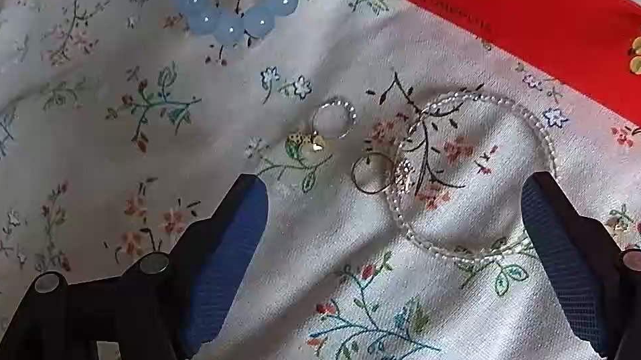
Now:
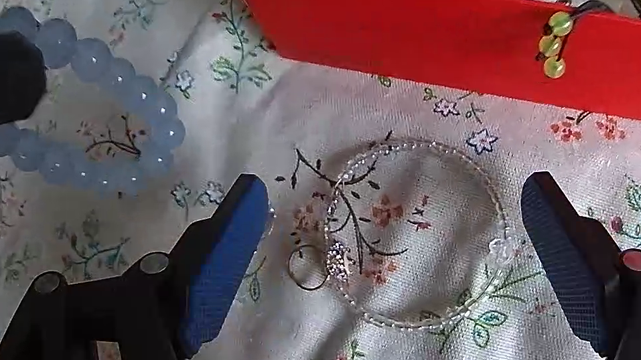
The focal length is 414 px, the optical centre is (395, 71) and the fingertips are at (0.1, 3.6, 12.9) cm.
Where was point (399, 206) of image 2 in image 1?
[470, 147]
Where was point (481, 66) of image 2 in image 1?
[578, 52]
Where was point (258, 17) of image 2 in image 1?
out of view
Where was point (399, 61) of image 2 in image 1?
[510, 29]
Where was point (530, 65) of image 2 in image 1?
[620, 59]
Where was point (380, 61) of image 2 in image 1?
[491, 26]
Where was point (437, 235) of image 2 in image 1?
[494, 183]
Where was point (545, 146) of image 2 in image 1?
[603, 141]
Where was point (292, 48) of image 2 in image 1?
out of view
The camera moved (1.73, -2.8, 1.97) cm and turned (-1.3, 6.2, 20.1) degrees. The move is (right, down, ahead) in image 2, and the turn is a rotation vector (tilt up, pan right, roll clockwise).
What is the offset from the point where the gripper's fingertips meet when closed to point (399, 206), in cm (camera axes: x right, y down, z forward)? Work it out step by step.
Match in image 1: (470, 147)
Lens distortion: small
Without the rotation = (470, 147) rotated by (1.3, -6.2, -20.1) degrees = (445, 114)
Disparity in y = 114 − 206 = -92 px
Pixels from centre = 114 − 71 = 43 px
Depth = (focal length × move down − pixels from centre × move ahead) / disparity = (414 × (-2.8) − 43 × 1.97) / (-92) = (-1159.2 − 84.71) / (-92) = -1243.91 / (-92) = 13.5 cm
Right of the camera ≈ 0.1 cm
Down from the camera ≈ 4.6 cm
From the fingertips = (right, down, depth) − fingertips = (0.1, 4.6, 13.5) − (0.1, 3.6, 12.9) = (0.0, 1.0, 0.6) cm
Would the fingertips close on that exact spot? maybe
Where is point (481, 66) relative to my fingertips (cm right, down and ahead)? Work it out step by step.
Match in image 1: (578, 52)
Lens distortion: significant, but it mostly cancels in the depth
Without the rotation = (578, 52) rotated by (1.3, -6.2, -20.1) degrees = (510, -8)
Disparity in y = -8 − 66 = -74 px
Pixels from centre = -8 − 71 = -79 px
Depth = (focal length × move down − pixels from centre × move ahead) / disparity = (414 × (-2.8) − (-79) × 1.97) / (-74) = (-1159.2 − (-155.63)) / (-74) = -1003.57 / (-74) = 13.6 cm
Right of the camera = (x − centre x) × depth / focal length = (481 − 395) × 13.6 / 414 = 2.8 cm
Down from the camera = (y − centre y) × depth / focal length = (66 − 71) × 13.6 / 414 = -0.2 cm
From the fingertips = (right, down, depth) − fingertips = (2.8, -0.2, 13.6) − (0.1, 3.6, 12.9) = (2.7, -3.8, 0.7) cm
Would the fingertips close on that exact spot? no
